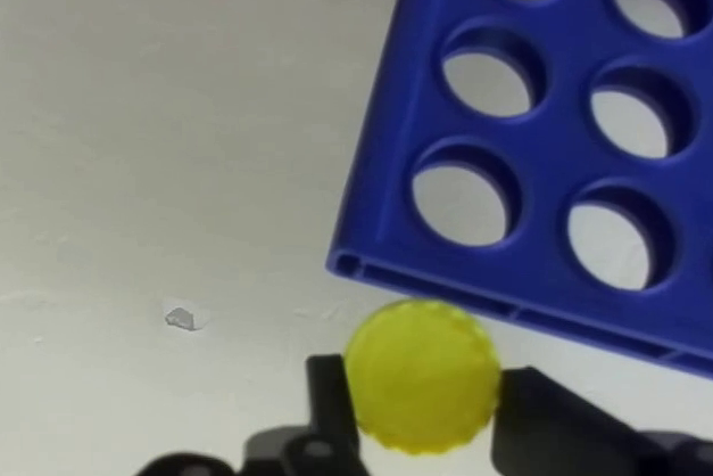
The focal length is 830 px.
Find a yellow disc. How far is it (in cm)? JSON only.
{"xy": [423, 370], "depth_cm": 16.1}
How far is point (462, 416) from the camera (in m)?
0.16
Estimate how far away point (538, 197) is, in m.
0.18
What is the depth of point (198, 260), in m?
0.36
